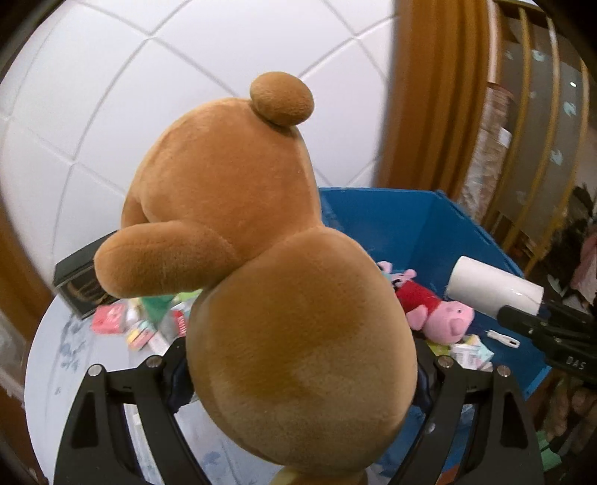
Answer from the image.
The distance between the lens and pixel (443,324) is 38.1 cm.
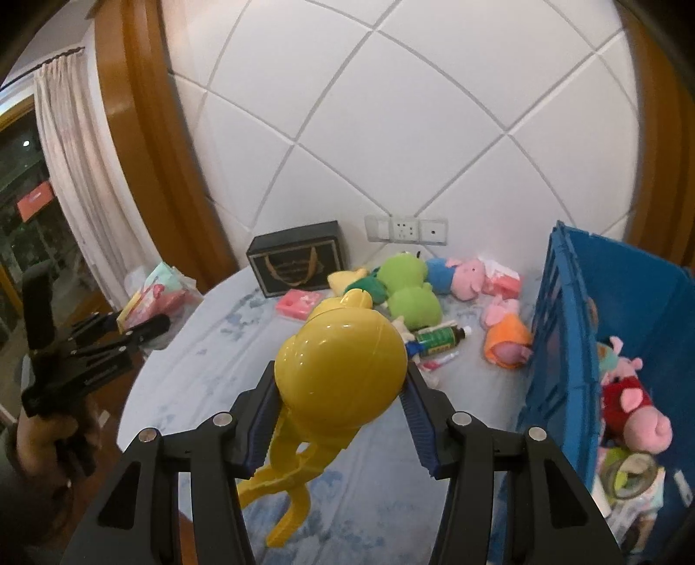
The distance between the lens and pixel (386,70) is 45.8 cm.
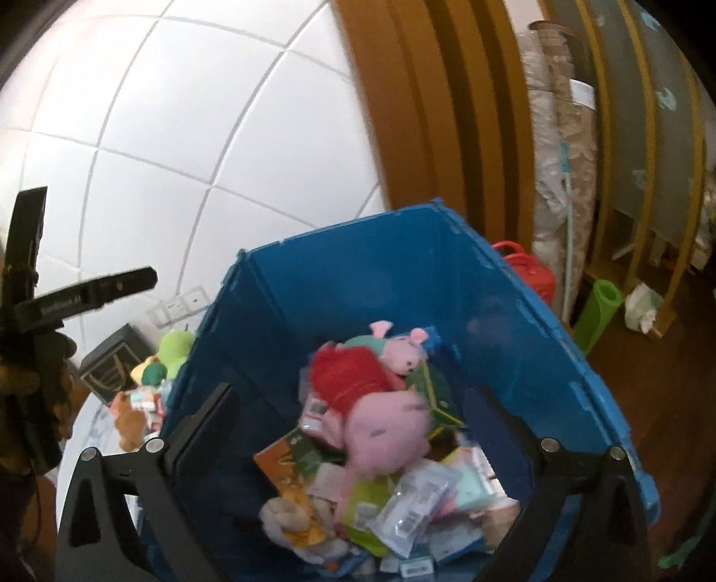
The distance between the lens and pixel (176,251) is 62.8 cm.
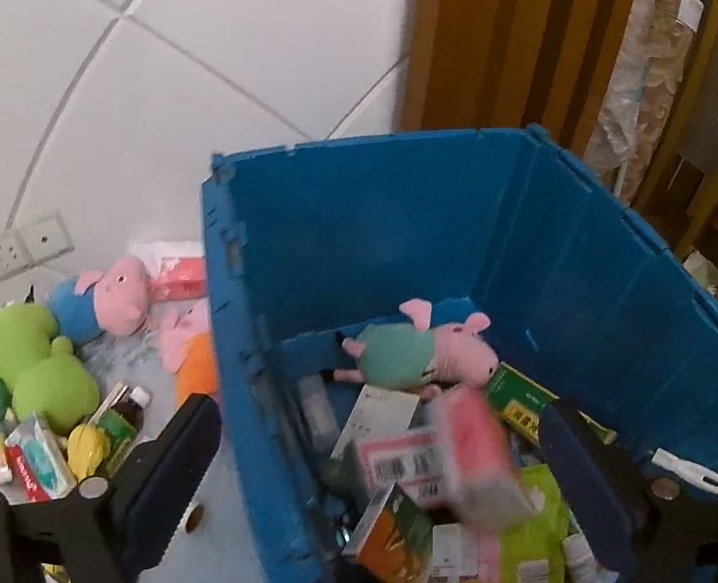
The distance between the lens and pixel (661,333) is 35.8 cm.
